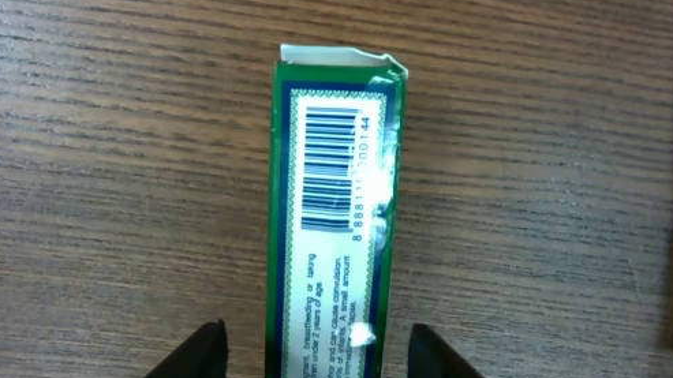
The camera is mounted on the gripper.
Query: Camera-to-spot at [96, 0] range in inches?
Result: 4.1
Query: Say which is nearer to the lens: the spot at [647, 49] or the spot at [346, 176].
Result: spot at [346, 176]
Query: Distance of the spot at [96, 0] relative to the spot at [533, 131] in inches?
Result: 4.6
Query: What depth does the camera see the spot at [137, 242] at in inches?
Result: 4.5
